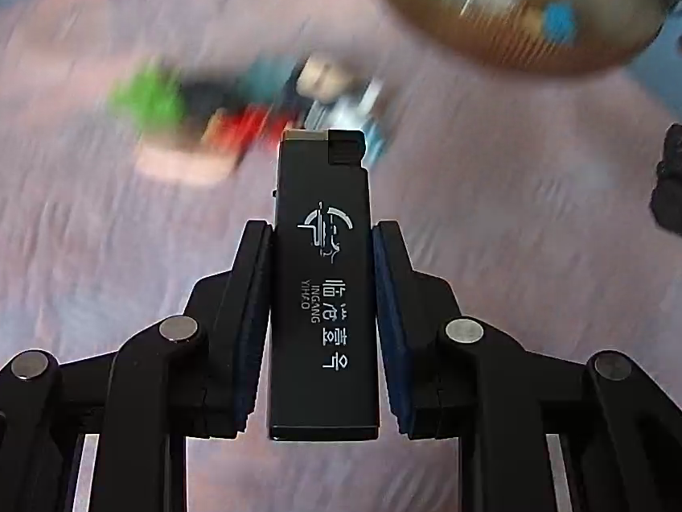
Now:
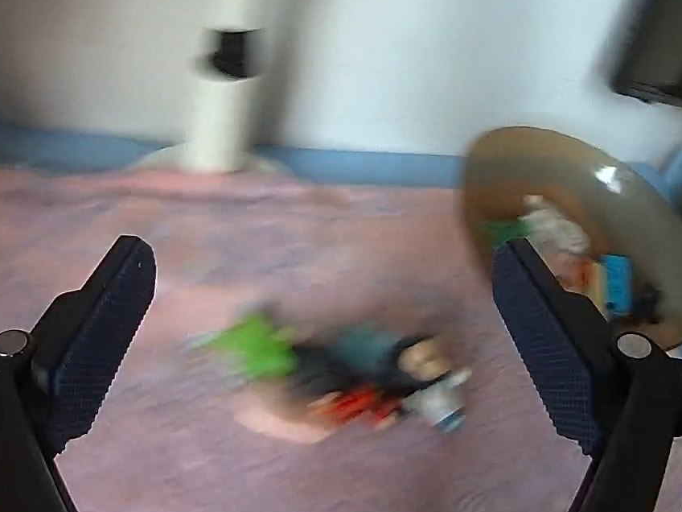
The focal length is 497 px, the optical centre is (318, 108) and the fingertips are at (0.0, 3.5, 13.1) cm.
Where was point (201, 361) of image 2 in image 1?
[98, 126]
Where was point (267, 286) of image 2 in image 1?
[162, 48]
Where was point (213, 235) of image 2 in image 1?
[110, 19]
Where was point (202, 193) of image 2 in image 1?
out of view
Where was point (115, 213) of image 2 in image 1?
[23, 27]
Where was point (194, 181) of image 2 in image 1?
out of view
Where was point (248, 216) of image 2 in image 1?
out of view
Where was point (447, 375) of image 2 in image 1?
[353, 91]
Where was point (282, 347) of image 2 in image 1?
[173, 88]
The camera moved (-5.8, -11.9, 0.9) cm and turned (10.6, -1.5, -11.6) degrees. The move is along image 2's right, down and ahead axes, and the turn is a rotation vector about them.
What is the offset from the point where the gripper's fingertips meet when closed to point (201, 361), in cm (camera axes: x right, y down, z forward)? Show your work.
Same point in image 1: (98, 126)
Lens distortion: too large to triangulate
Estimated depth: about 26.7 cm
Right of the camera: about -7.1 cm
Down from the camera: about 15.3 cm
From the fingertips = (right, down, depth) - fingertips = (-7.1, 15.3, 26.7) - (0.0, 3.5, 13.1) = (-7.1, 11.8, 13.6) cm
Between the fingers? no
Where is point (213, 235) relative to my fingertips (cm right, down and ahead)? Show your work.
Same point in image 1: (110, 19)
Lens distortion: too large to triangulate
Estimated depth: about 33.8 cm
Right of the camera: about -7.4 cm
Down from the camera: about 9.0 cm
From the fingertips = (right, down, depth) - fingertips = (-7.4, 9.0, 33.8) - (0.0, 3.5, 13.1) = (-7.4, 5.5, 20.7) cm
Between the fingers? no
